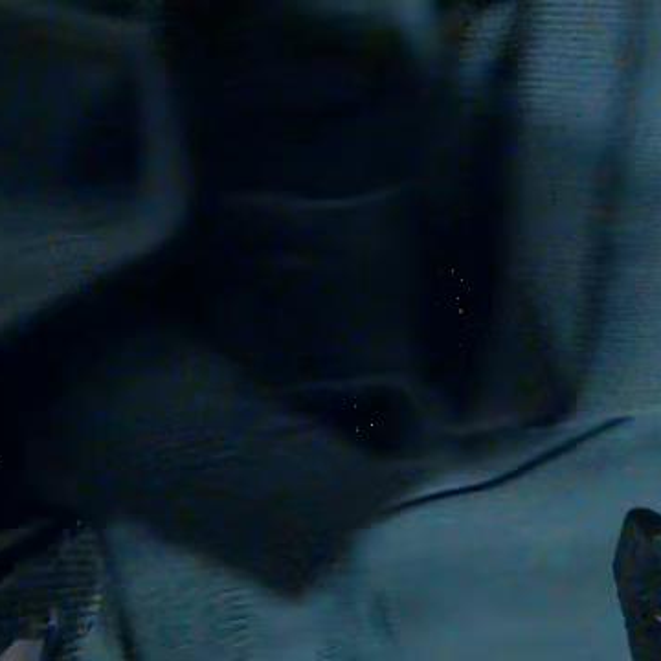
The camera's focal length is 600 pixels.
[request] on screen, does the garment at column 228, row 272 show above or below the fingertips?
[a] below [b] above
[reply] [b]
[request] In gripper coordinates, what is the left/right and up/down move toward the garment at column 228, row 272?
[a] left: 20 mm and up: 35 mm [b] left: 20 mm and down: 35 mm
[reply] [a]
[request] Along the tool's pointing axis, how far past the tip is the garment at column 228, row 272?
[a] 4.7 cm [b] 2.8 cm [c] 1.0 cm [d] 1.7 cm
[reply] [b]
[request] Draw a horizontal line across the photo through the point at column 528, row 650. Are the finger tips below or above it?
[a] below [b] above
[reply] [b]
